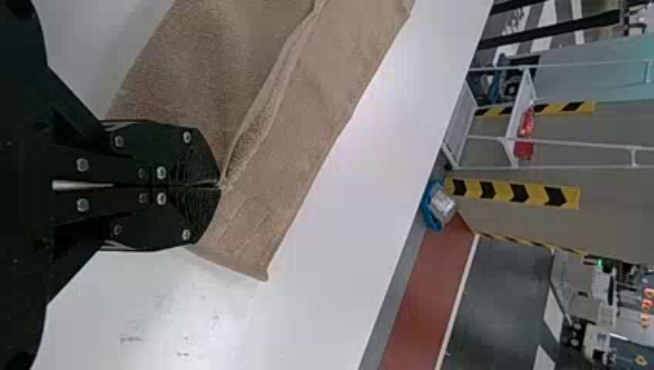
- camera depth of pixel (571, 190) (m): 1.87
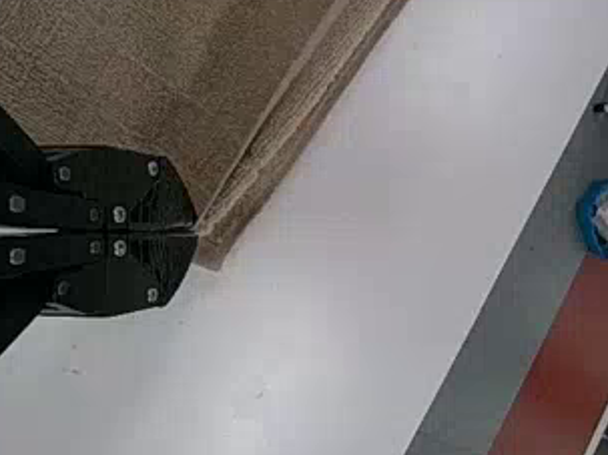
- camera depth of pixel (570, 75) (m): 0.37
